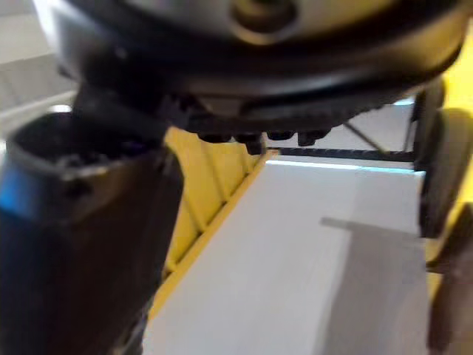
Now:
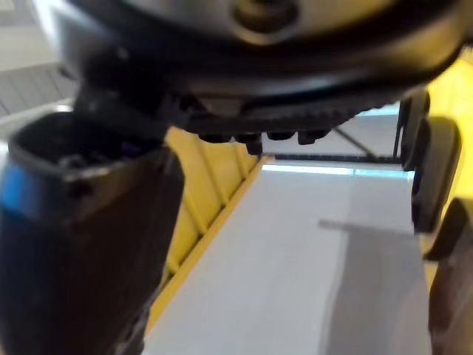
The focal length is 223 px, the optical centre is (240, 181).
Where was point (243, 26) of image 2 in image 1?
on the gripper
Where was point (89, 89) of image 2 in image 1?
on the gripper
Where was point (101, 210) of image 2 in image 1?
on the gripper
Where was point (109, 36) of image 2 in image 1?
on the gripper
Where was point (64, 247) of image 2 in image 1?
on the gripper
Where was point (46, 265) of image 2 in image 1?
on the gripper
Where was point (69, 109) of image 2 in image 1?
on the gripper
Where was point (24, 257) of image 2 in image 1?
on the gripper
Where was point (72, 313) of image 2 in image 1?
on the gripper
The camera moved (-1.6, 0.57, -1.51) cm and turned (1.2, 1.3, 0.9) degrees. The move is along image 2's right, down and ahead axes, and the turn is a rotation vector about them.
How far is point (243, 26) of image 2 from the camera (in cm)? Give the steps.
Same point in image 1: it moves with the camera, so can't triangulate
Depth by eye ≈ 4.1 cm
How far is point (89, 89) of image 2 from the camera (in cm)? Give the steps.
Same point in image 1: it moves with the camera, so can't triangulate
Depth by eye ≈ 4.4 cm
